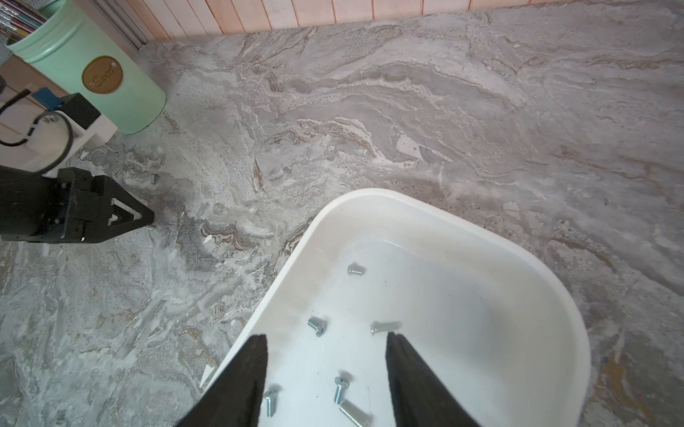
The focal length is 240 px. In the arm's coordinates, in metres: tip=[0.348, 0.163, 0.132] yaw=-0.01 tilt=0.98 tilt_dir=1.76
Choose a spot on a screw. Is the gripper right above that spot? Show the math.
Screw: pixel (343, 384)
Spot straight below the gripper: (371, 347)
Error right in the image ≈ -0.024 m
Error up in the image ≈ -0.024 m
Image right, in the arm's axes = (cos(yaw), sin(yaw)) = (cos(-0.01), sin(-0.01)) = (1.000, -0.010)
Image up, in the arm's axes = (-sin(yaw), cos(yaw)) = (0.010, 1.000)
Move = error right × image right + error up × image up = -0.024 × (1.000, -0.010) + (-0.024) × (0.010, 1.000) = (-0.024, -0.024) m
New position = tip + move = (0.348, 0.163) + (-0.024, -0.024) = (0.324, 0.139) m
Length of the move = √((-0.024)² + (-0.024)²) = 0.034 m
Lined up (within 0.02 m)? 0.034 ≥ 0.02, so no
